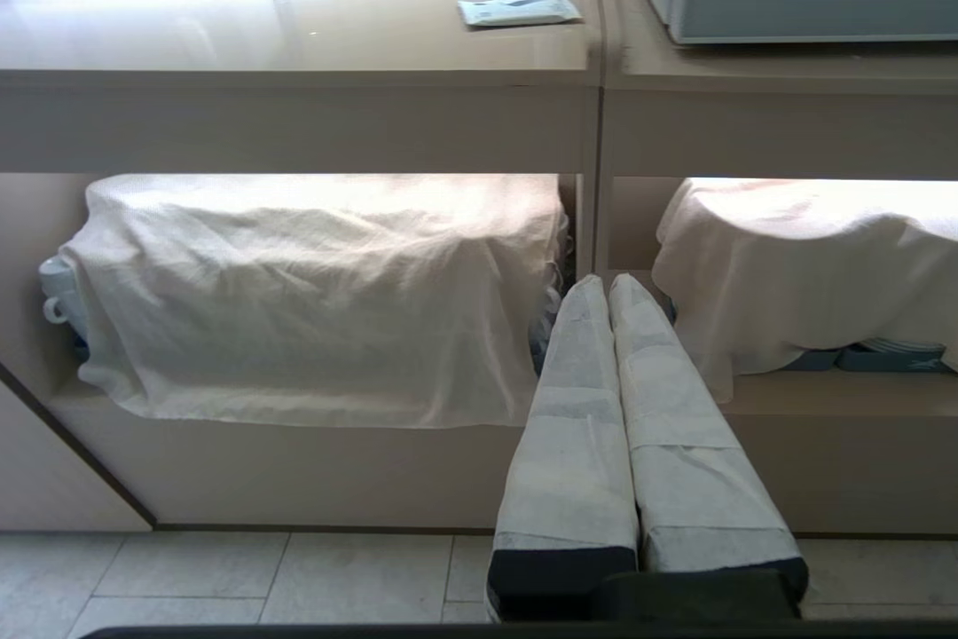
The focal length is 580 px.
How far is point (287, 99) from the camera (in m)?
0.530
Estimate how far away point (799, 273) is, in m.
0.794
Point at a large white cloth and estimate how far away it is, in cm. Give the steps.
Pixel: (310, 300)
Edge pixels: (83, 301), (543, 301)
Size in pixels = 543 - 83 = 460 px
Actual size: about 67.6 cm
Depth = focal length * actual size / size in pixels = 580 * 67.6 / 460 = 85.2 cm
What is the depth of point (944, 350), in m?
0.871
